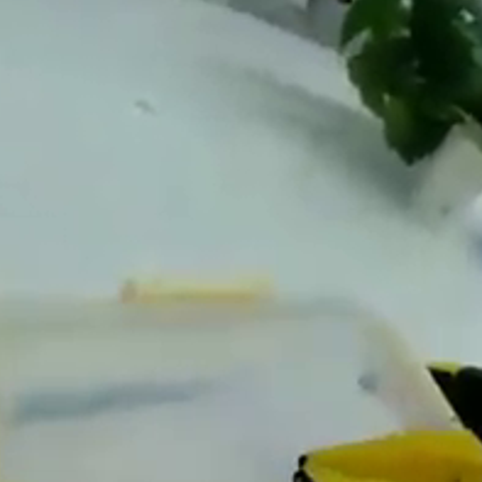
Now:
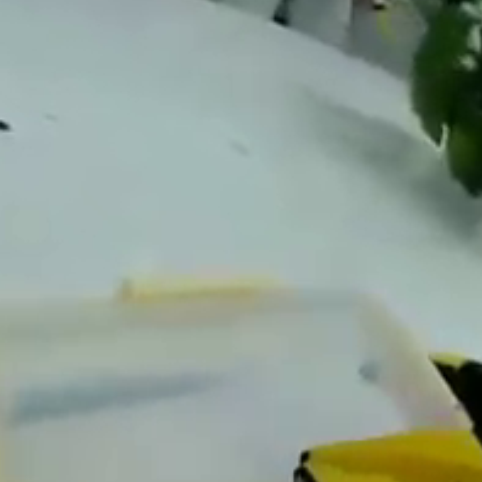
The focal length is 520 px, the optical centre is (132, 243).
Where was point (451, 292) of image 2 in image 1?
[375, 252]
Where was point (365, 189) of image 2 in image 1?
[289, 152]
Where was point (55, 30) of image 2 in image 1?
out of view
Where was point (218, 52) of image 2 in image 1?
[154, 27]
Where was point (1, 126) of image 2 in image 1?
out of view
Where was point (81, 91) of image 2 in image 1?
out of view
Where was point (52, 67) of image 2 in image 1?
out of view
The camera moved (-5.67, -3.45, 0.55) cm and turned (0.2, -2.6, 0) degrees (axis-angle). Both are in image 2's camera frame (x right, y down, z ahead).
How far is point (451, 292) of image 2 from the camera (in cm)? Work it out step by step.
Same point in image 1: (375, 252)
Lens distortion: too large to triangulate
Depth by eye ≈ 40.2 cm
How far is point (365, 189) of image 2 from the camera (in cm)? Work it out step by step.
Same point in image 1: (289, 152)
Lens distortion: too large to triangulate
Depth by eye ≈ 48.8 cm
